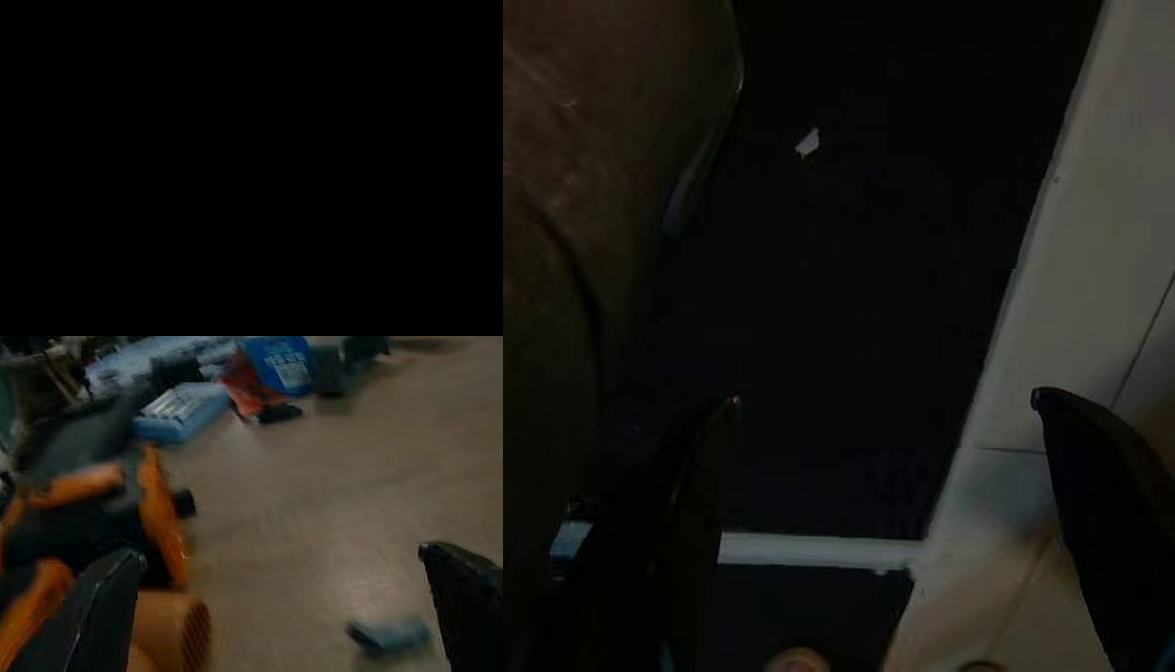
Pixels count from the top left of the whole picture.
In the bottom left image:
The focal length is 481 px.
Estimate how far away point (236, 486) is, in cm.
36.1
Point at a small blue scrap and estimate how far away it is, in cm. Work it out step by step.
Pixel: (388, 634)
Endpoints: (351, 639), (432, 636)
Size in pixels = √((432 − 351)² + (639 − 636)²) = 81 px
Real size ≈ 3.6 cm
Distance = focal length × real size ÷ size in pixels = 481 × 3.6 ÷ 81 = 21.4 cm
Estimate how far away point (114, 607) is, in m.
0.091
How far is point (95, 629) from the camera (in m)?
0.081
